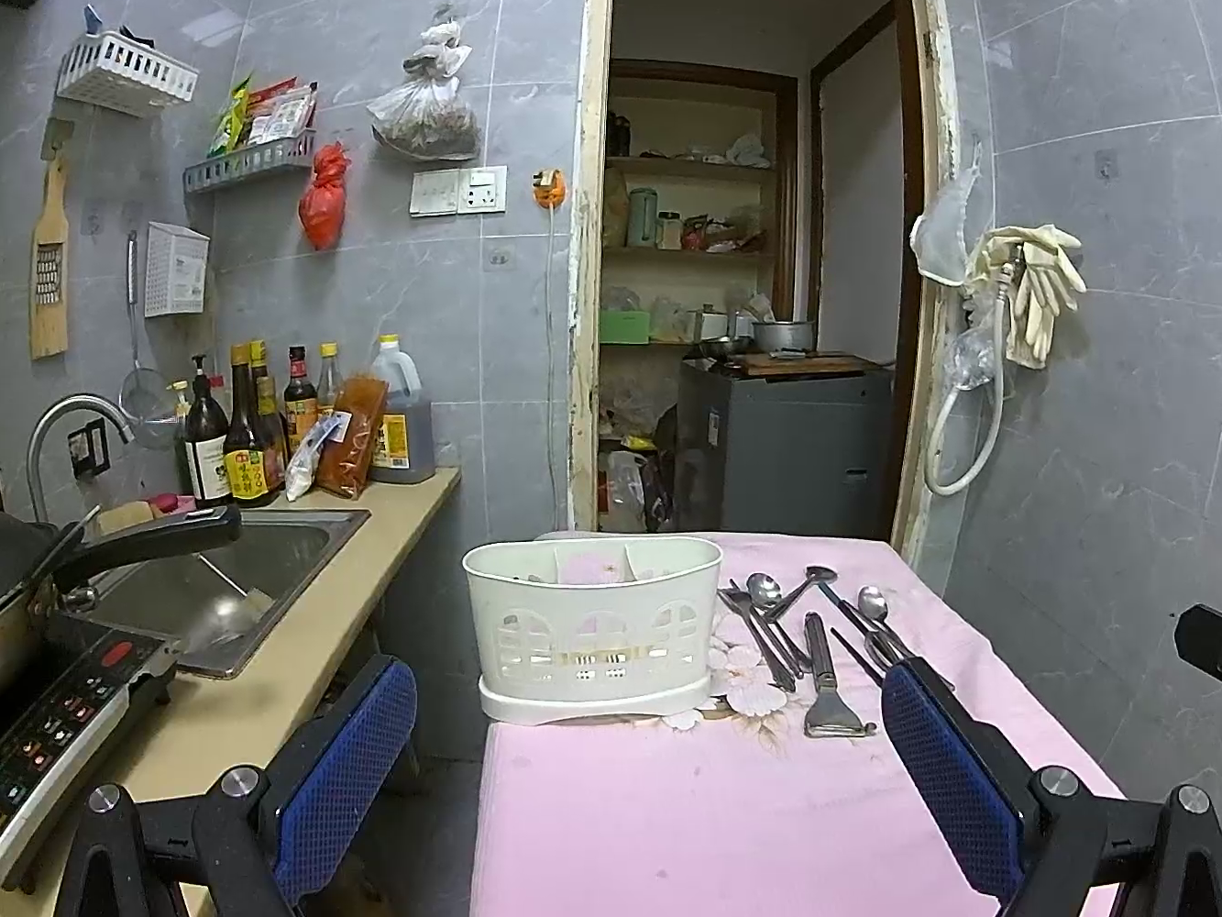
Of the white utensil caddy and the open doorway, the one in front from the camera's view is the white utensil caddy.
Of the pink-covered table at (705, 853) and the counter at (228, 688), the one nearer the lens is the pink-covered table.
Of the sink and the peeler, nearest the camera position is the peeler.
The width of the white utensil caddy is 174 millimeters.
